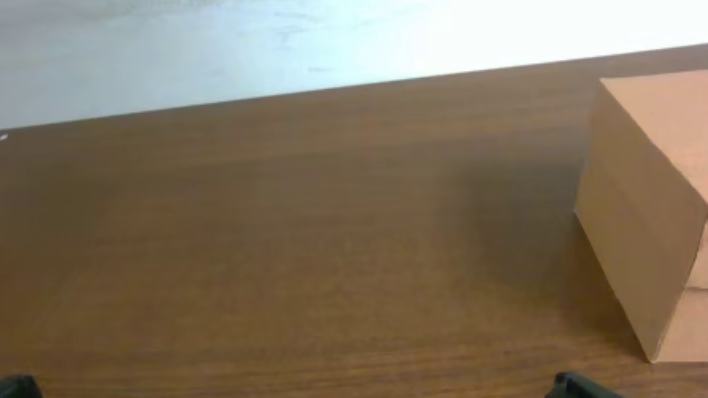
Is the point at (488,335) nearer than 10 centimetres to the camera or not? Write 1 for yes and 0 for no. 0
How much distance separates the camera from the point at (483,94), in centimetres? 55.5 centimetres.
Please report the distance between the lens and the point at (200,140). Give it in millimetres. 547 millimetres.
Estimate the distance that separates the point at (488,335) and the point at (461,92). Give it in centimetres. 32.8 centimetres.
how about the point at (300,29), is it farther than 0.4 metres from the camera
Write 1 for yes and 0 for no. 1
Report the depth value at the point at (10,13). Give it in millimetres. 564 millimetres.
